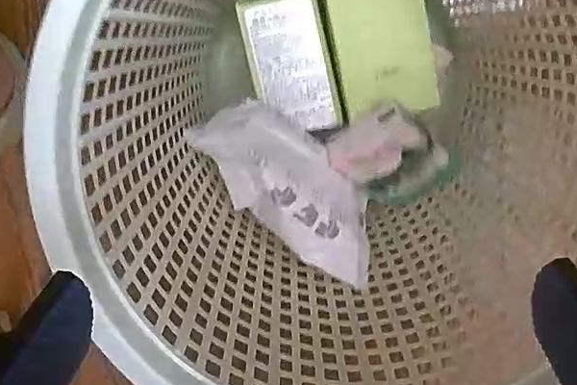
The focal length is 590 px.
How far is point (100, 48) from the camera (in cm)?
18.7
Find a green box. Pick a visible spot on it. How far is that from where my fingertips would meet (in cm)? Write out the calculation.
Where the fingertips would meet: at (308, 276), depth: about 13.1 cm
Green box: at (377, 15), depth: about 32.9 cm
Forward = object depth - fingertip depth = 32.9 - 13.1 = 19.8 cm
Right of the fingertips: about 3.9 cm
Down from the fingertips: about -9.5 cm
Straight-line distance = sqrt(forward^2 + right^2 + down^2) = sqrt(19.8^2 + 3.9^2 + (-9.5)^2) = 22.3 cm
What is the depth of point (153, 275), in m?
0.22
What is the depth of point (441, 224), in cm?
34.3
